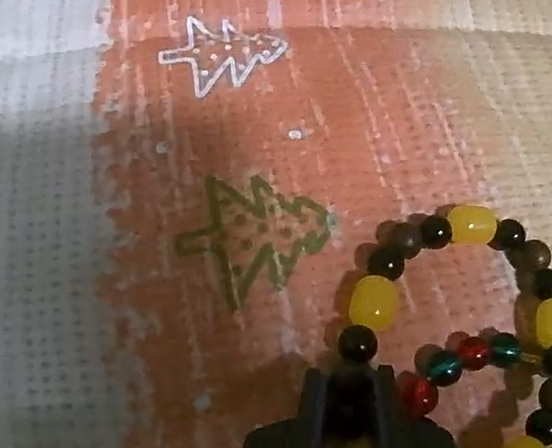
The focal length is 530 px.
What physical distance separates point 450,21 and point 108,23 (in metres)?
0.131

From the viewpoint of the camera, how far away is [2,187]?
0.465ft

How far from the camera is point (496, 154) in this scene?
0.530 ft

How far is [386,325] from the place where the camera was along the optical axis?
0.427 ft

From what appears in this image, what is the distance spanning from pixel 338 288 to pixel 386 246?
0.056 ft

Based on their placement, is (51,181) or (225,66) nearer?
(51,181)

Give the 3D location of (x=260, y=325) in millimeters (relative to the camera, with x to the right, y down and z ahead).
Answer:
(-4, 25, 130)

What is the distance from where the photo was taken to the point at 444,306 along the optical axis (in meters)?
0.136

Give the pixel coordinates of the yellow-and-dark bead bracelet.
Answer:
(467,225)

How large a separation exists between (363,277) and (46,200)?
0.301 feet

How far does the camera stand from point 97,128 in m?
0.153

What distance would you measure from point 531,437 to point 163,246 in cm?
10.8

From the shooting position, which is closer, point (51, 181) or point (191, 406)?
point (191, 406)

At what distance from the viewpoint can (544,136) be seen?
168 mm

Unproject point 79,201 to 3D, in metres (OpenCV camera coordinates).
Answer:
(-0.056, -0.007, 0.142)

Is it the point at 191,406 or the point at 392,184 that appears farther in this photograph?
the point at 392,184

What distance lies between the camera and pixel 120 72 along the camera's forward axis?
16.4cm

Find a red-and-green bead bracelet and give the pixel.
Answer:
[467,357]

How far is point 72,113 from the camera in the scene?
0.509 feet
